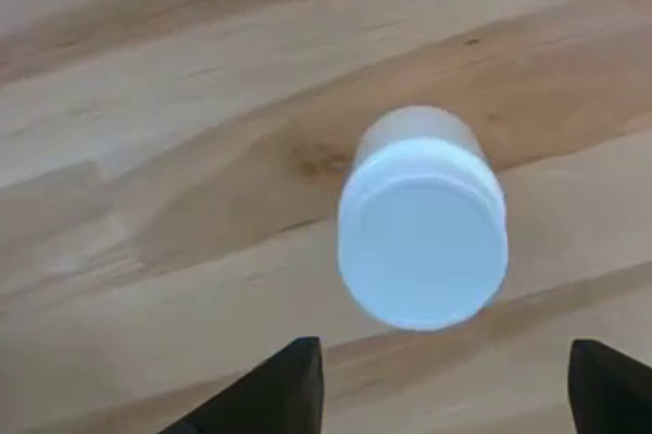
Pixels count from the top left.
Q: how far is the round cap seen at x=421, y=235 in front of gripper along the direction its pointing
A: 24 mm.
